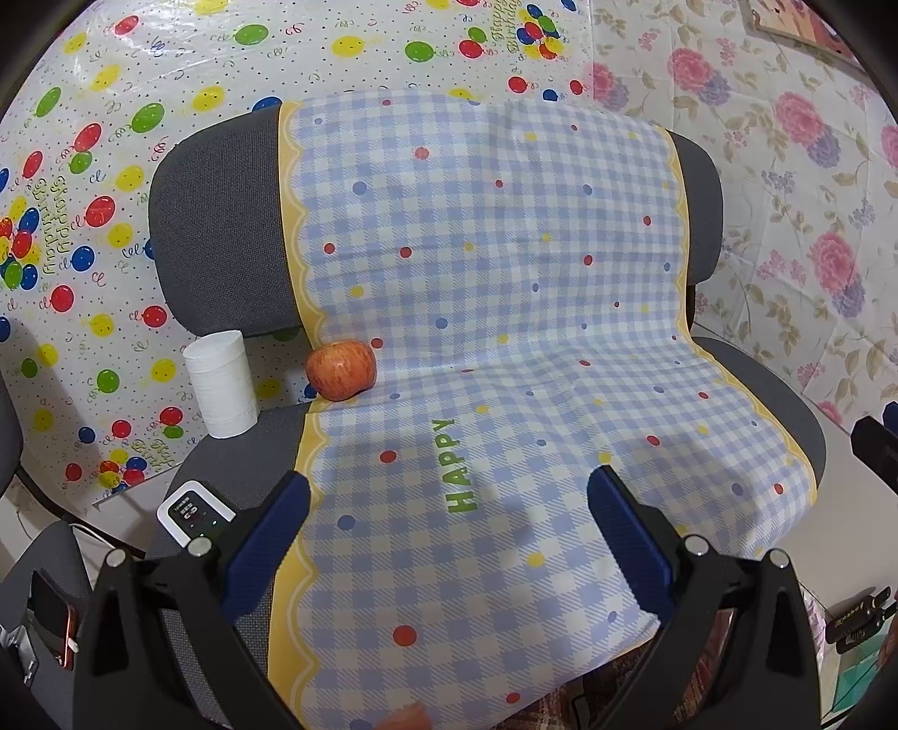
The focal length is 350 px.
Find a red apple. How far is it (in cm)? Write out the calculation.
Location: (340, 378)
Endpoints: (335, 342), (349, 399)
Size in pixels = √((349 - 335)² + (399 - 342)²) = 59 px
Real size ≈ 6.5 cm
Depth = focal length · real size / size in pixels = 350 · 6.5 / 59 = 38.6 cm
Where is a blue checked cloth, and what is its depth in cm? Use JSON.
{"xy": [505, 348], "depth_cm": 46.9}
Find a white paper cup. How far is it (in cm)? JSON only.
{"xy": [222, 383], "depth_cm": 31.3}
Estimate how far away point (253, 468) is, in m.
0.304
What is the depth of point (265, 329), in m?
0.370
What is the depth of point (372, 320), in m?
0.408
